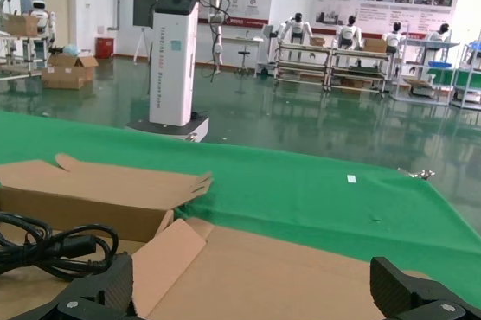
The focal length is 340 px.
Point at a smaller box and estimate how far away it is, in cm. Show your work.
Pixel: (19, 26)
Edges: (20, 15), (20, 36)
Apparent size = 36 - 15 = 21 px
Real size: about 29.3 cm
Distance from the camera = focal length * real size / apparent size = 340 * 29.3 / 21 = 474.4 cm
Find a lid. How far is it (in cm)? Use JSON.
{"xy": [125, 186], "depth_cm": 54.5}
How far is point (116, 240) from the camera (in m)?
0.389
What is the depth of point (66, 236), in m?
0.364
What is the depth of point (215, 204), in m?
0.556
